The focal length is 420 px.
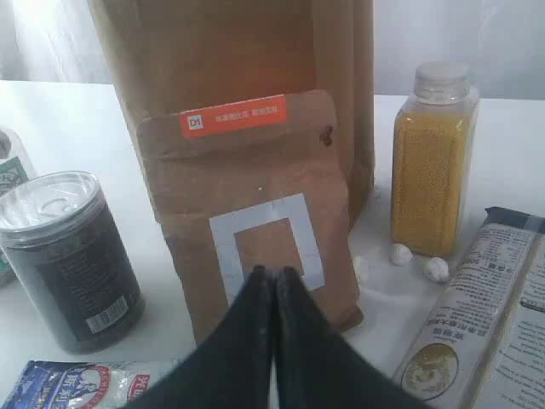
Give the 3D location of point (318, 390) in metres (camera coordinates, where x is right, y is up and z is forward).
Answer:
(0.007, -0.030, 0.063)

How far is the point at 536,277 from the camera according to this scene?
1.004ft

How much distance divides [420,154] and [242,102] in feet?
0.504

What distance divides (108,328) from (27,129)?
623 mm

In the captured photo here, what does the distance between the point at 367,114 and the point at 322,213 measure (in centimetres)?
17.4

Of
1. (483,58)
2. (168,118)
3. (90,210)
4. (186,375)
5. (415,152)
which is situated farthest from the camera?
(483,58)

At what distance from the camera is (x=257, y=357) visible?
7.3 cm

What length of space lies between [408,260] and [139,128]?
25.4 cm

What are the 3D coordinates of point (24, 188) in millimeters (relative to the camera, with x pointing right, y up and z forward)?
(-181, -2, 309)

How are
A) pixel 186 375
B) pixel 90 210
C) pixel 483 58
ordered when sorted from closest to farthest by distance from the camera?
pixel 186 375 < pixel 90 210 < pixel 483 58

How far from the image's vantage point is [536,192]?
43.9 cm

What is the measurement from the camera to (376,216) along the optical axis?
0.440m

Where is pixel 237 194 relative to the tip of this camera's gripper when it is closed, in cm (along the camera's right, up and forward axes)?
(-2.1, 2.7, 14.6)

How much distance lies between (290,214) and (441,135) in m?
0.131

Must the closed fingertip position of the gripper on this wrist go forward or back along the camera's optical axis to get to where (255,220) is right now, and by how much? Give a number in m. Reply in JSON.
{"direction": "forward", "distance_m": 0.150}

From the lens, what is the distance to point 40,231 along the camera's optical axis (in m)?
0.273

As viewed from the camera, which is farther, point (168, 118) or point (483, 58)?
point (483, 58)

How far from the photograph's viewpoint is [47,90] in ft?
3.410

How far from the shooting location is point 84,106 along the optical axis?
2.937ft

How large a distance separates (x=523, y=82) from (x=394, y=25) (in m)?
0.226

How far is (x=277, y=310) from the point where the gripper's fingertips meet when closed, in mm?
28

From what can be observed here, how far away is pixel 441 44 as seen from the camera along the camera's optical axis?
70.9cm

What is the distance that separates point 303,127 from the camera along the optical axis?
268 millimetres

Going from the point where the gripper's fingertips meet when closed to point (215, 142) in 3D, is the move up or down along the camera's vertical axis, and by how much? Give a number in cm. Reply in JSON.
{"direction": "up", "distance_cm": 5.9}

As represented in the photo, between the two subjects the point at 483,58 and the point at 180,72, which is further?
the point at 483,58

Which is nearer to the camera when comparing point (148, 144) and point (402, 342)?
point (148, 144)

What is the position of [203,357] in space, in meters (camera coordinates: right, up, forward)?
(-0.012, -0.030, 0.073)
